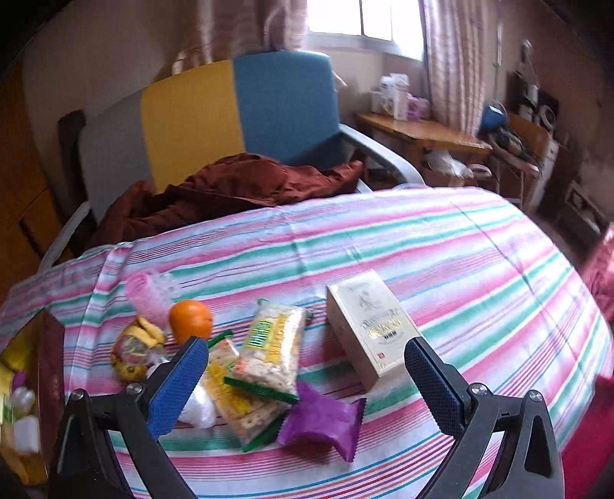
(1) Is the gap between the camera and the pink hair roller at (151, 293) smaller than 0.4 m? Return a boolean.
Solution: True
(2) Is the striped cloth at (441, 245) less than 0.2 m out from the lens? Return a boolean.
Solution: False
(3) how far apart pixel (376, 117) and the cream box at (373, 326)
In metres, please. Leave out the unit.
Solution: 1.107
(4) How far from the camera would you say the purple wrapper at (322, 420) is, in metres? Leave out the unit.
Solution: 0.151
(5) What is the distance between the camera and the cream box at (373, 326), in metres? Leave out the unit.
Solution: 0.186
(6) Report the depth value at the wooden side table at (419, 132). In metres, please. Leave out the unit.
Solution: 0.753
